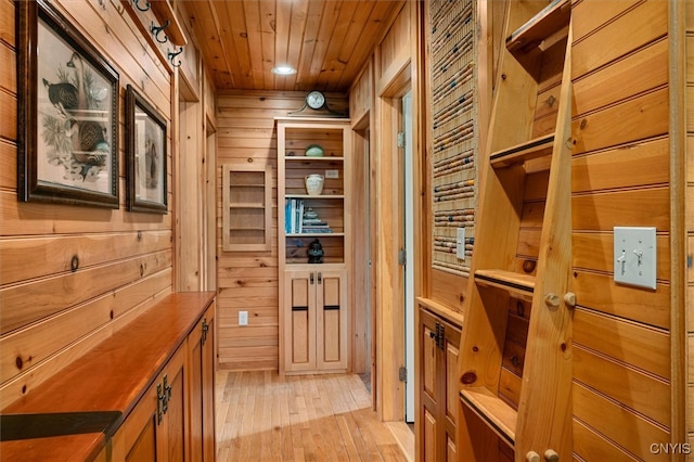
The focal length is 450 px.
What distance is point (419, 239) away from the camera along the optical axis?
228 centimetres

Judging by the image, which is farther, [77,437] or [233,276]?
[233,276]

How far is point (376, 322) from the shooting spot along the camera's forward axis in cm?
320

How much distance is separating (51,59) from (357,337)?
3.43 metres

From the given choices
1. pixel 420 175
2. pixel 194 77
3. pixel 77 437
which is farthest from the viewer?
pixel 194 77

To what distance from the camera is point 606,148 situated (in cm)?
102

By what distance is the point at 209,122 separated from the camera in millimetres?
3764

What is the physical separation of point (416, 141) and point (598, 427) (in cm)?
155

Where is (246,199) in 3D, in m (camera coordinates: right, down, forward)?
(-0.93, -0.30, 4.21)

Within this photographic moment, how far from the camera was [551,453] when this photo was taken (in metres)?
1.08

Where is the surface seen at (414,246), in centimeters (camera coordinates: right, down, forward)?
(35, 8, 235)

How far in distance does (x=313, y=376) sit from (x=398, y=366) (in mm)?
1195

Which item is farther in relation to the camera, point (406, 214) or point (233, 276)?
point (233, 276)

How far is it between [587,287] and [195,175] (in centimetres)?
264

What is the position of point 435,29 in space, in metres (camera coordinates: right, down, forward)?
(0.41, -0.94, 2.12)

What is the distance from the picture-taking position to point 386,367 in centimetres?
309

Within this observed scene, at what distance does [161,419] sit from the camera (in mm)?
1157

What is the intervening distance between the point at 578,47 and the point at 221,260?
3.55 metres

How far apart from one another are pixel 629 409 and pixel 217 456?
2300mm

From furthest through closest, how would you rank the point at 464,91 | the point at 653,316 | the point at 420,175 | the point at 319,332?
the point at 319,332
the point at 420,175
the point at 464,91
the point at 653,316

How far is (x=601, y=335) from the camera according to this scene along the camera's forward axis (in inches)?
40.8

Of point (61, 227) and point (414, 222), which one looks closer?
point (61, 227)

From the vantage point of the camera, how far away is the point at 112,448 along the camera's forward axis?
783 millimetres
